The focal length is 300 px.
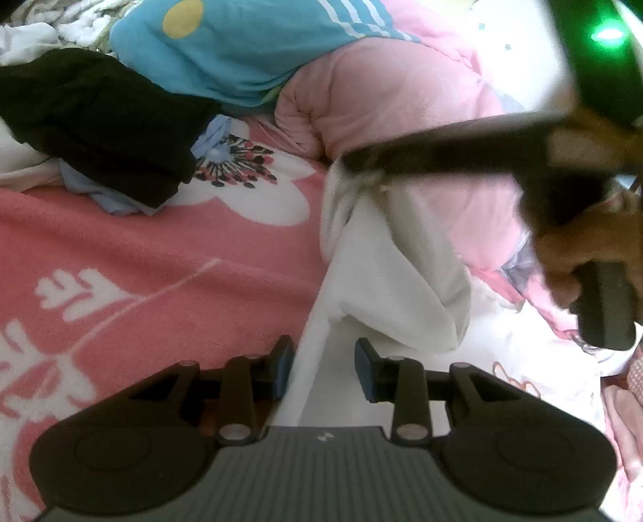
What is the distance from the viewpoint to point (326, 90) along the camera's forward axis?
0.286 meters

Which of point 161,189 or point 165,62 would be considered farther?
point 165,62

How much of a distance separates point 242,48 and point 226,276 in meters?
0.265

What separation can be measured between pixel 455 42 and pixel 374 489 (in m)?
0.474

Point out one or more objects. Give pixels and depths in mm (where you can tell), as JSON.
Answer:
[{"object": "blue garment", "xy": [249, 52], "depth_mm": 251}, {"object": "bulky pink quilt", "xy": [402, 108], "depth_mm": 268}, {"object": "pink blanket", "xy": [160, 261], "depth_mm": 139}, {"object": "white garment", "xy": [402, 273]}, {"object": "black garment", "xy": [100, 132], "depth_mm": 132}]

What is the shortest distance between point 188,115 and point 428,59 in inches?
10.21

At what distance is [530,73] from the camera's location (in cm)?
149.7

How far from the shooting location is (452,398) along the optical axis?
82 millimetres

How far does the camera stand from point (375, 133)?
290mm

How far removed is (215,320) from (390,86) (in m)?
0.274

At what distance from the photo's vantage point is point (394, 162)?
114 millimetres

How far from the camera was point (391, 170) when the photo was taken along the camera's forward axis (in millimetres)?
118

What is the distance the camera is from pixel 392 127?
0.281 m

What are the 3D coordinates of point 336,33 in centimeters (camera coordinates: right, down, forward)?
(1.3, -25.1, 23.7)

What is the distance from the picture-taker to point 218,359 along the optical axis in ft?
0.402

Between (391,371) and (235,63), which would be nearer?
(391,371)

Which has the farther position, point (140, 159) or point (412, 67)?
point (412, 67)

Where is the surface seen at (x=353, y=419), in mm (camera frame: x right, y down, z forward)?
(14, 69, 130)
